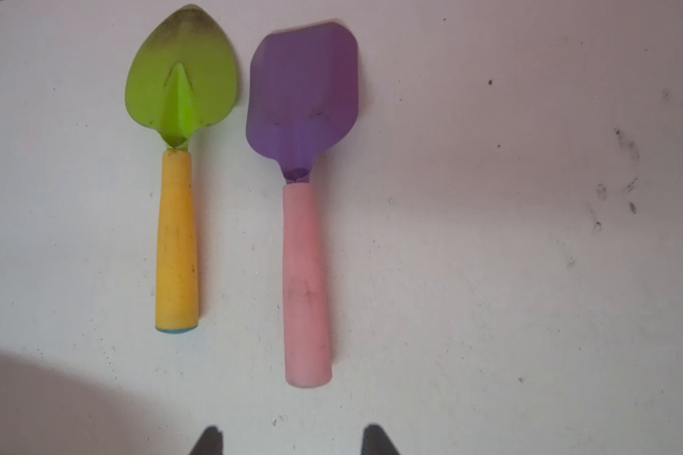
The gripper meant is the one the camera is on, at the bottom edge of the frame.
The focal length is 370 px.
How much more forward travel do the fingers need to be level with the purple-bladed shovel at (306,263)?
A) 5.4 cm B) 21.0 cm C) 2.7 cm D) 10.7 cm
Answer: D) 10.7 cm
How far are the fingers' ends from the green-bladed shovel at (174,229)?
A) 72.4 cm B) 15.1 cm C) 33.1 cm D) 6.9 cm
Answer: B) 15.1 cm
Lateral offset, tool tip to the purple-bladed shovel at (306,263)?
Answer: right 0.7 cm
